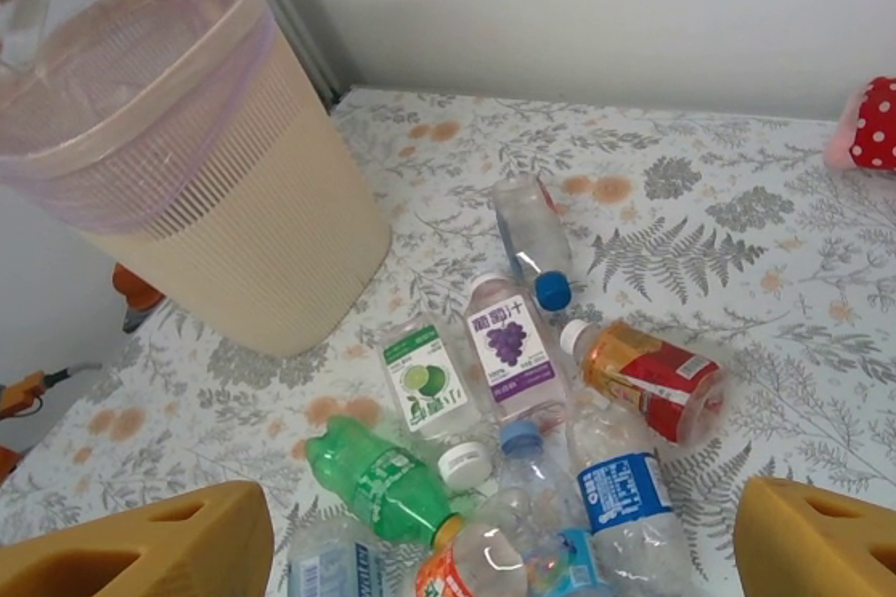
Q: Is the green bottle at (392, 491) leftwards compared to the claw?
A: Yes.
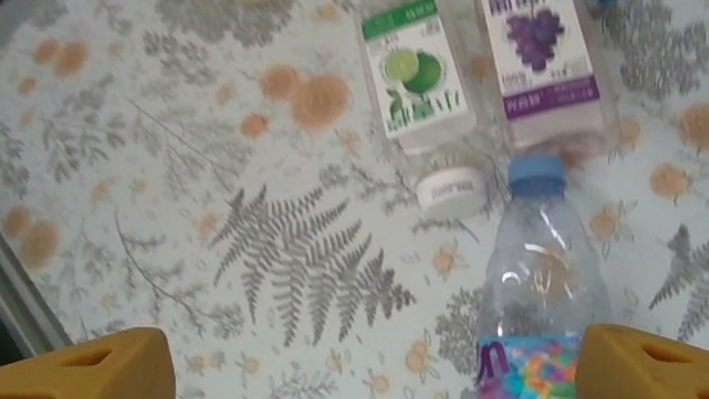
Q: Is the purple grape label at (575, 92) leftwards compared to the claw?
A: No.
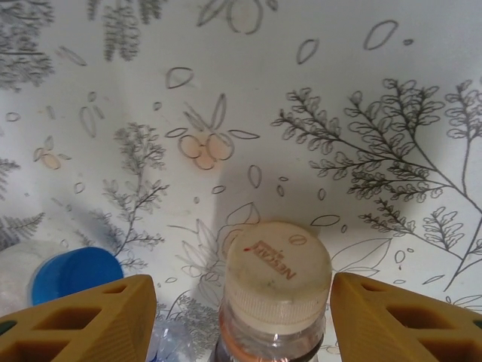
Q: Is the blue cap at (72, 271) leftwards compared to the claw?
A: Yes.
